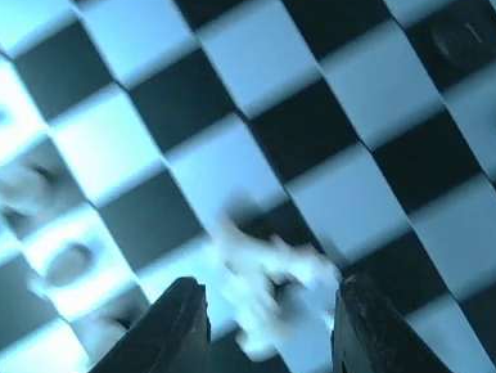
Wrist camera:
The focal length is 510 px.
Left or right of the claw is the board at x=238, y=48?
From what I can see, left.
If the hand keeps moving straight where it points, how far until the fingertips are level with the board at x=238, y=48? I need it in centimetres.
Roughly 10.2 cm.
